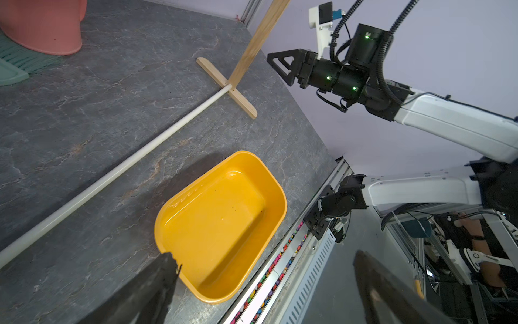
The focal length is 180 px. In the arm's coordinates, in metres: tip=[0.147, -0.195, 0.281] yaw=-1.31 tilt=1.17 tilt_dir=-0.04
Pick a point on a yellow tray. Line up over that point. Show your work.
Yellow tray: pixel (218, 222)
Where the gripper would land: (161, 284)
Offset right in the image ≈ 0.076 m
Offset up in the image ≈ 0.099 m
Image right, in the arm's axes = (cos(yaw), sin(yaw)) = (cos(-1.31), sin(-1.31)) = (0.258, -0.966)
Image up, in the arm's axes = (-sin(yaw), cos(yaw)) = (0.966, 0.258)
Move = offset right · image right + offset up · image up = 0.076 · (0.258, -0.966) + 0.099 · (0.966, 0.258) = (0.115, -0.048) m
Target = tip + move = (0.147, -0.195) + (0.115, -0.048) = (0.262, -0.243) m
Length of the move = √(0.115² + (-0.048)²) = 0.125 m
Lined up before moving (within 0.02 m)? 0.125 ≥ 0.02, so no
